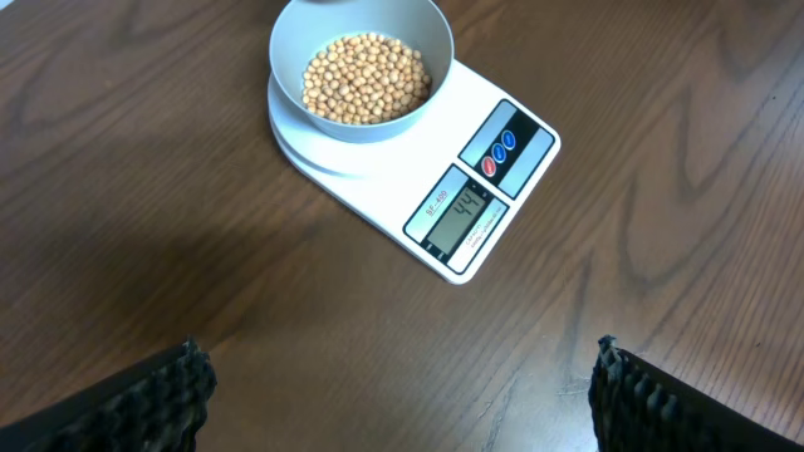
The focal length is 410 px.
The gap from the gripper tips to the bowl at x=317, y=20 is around 0.276 m.
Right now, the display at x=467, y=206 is 0.224 m from the gripper tips.
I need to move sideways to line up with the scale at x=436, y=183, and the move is 0.024 m to the right.
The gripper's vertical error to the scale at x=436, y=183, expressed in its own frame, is 0.035 m down.
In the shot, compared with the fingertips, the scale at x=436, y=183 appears higher.
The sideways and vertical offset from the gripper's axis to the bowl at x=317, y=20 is 0.063 m to the left and 0.077 m up.
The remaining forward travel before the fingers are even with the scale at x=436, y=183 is 0.220 m.
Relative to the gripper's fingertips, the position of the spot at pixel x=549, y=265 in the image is higher.
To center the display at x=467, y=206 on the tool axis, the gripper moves 0.048 m to the right and 0.050 m down.
